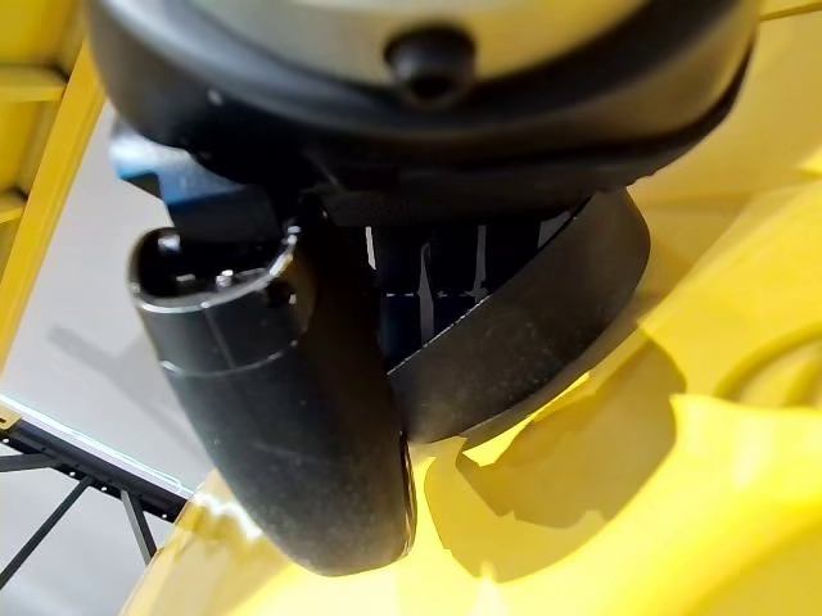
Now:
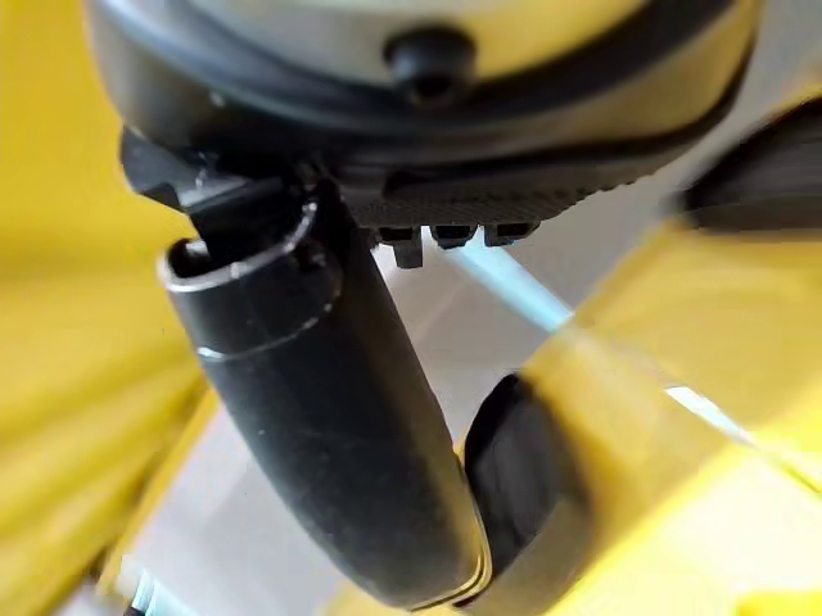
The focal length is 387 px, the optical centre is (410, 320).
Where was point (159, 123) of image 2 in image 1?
on the gripper
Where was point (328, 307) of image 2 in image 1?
on the gripper
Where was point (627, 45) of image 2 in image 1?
on the gripper
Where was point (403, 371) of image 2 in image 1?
on the gripper
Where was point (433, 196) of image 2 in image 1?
on the gripper
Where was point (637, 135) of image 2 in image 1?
on the gripper
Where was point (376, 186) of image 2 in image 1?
on the gripper
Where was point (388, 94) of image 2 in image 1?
on the gripper
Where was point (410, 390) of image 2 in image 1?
on the gripper
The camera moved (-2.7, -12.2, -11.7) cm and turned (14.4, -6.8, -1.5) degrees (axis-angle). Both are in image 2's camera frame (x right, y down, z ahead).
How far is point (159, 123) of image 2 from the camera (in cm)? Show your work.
Match in image 1: it moves with the camera, so can't triangulate
Depth ≈ 5.5 cm
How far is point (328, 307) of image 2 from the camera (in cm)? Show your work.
Match in image 1: it moves with the camera, so can't triangulate
Depth ≈ 6.4 cm
